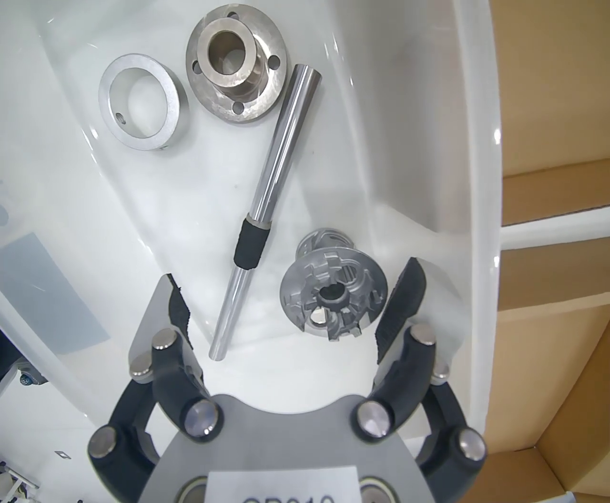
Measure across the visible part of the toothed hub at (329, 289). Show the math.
Physical size: about 5.0 cm
Edge pixels: (297, 327), (362, 252)
Apparent size = sqrt((362 - 297)^2 + (327 - 252)^2) = 99 px
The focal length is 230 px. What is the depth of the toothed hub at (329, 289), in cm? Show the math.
Distance = focal length * physical size / apparent size = 230 * 5.0 / 99 = 11.6 cm
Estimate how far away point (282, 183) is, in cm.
15.5
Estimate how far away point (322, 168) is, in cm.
15.4
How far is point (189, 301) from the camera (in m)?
0.208
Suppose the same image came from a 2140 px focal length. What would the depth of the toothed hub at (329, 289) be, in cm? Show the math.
Distance = focal length * physical size / apparent size = 2140 * 5.0 / 99 = 108.1 cm
